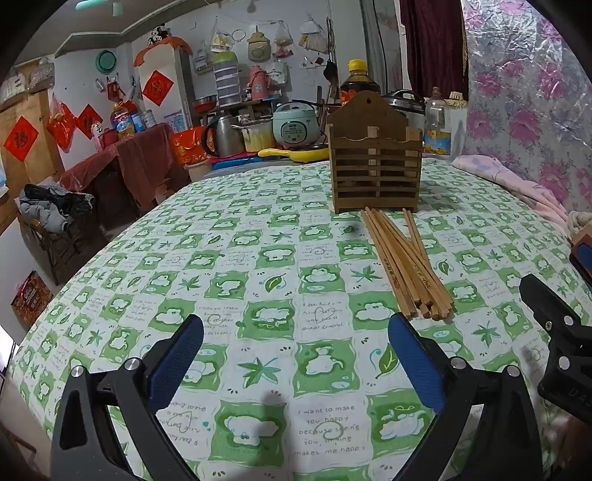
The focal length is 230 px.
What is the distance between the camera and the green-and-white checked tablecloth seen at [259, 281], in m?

0.225

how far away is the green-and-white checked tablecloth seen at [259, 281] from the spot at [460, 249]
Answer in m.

0.247

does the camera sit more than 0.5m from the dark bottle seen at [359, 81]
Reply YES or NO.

NO

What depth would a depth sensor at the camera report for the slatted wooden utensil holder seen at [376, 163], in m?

0.304

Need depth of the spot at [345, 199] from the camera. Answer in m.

0.337

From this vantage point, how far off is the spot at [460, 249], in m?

0.234

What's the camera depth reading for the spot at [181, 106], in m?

1.783

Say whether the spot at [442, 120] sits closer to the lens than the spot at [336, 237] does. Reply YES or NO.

NO

